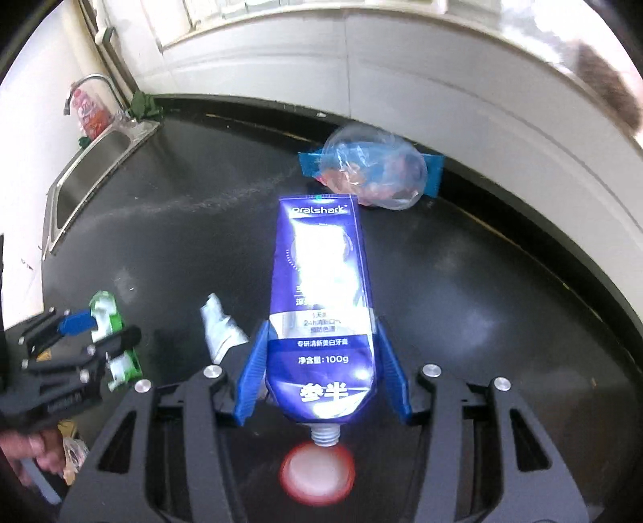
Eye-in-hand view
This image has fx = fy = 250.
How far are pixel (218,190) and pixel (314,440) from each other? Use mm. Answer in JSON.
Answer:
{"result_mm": 267}
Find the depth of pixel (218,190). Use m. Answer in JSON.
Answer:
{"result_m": 0.265}
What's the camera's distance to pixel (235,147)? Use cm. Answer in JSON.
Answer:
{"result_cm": 30.1}
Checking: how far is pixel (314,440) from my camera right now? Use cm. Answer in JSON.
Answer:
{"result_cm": 9.8}
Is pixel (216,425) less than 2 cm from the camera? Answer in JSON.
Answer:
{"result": false}
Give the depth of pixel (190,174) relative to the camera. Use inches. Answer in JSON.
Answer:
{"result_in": 11.4}
